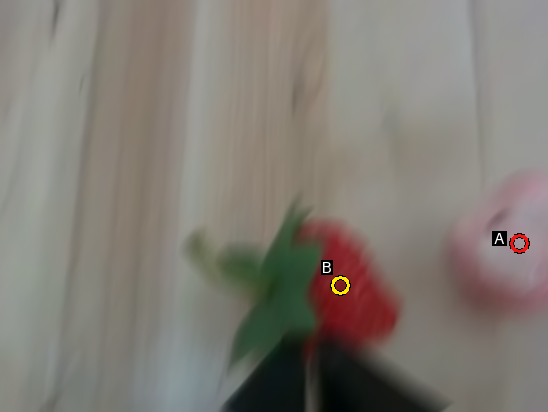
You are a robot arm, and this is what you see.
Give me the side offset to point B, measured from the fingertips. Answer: right 0.9 cm
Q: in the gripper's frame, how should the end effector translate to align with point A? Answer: right 4.8 cm, then up 2.2 cm
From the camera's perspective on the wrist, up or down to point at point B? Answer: up
